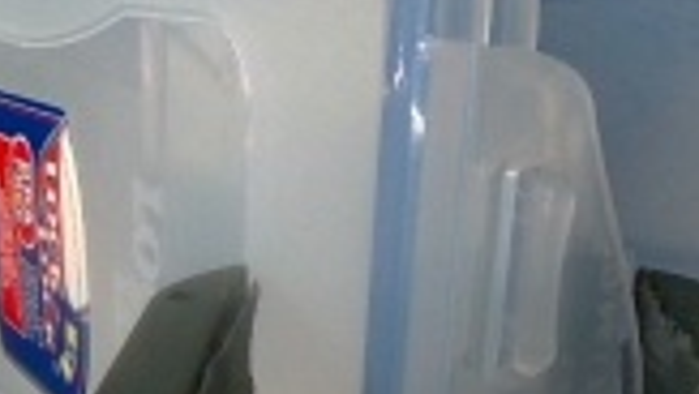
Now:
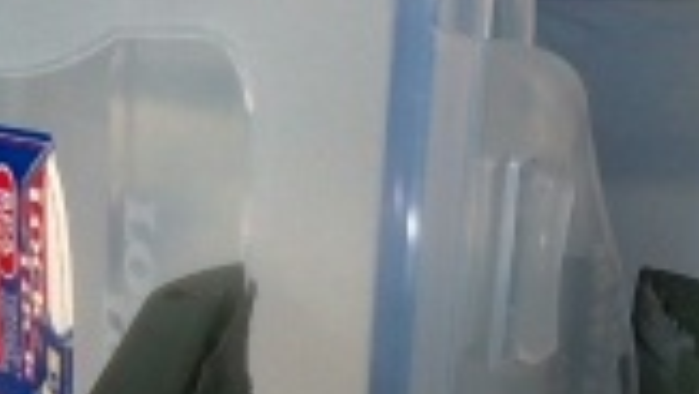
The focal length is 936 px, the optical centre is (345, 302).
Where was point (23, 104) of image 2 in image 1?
moved
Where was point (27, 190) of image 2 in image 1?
moved
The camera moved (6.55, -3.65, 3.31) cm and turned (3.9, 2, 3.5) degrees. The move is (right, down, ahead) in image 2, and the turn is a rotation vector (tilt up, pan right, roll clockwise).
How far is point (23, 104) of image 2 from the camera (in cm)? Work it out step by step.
Match in image 1: it moved, so can't triangulate
Depth by eye ≈ 17.0 cm
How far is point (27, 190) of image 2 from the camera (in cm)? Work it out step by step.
Match in image 1: it moved, so can't triangulate
Depth by eye ≈ 17.3 cm
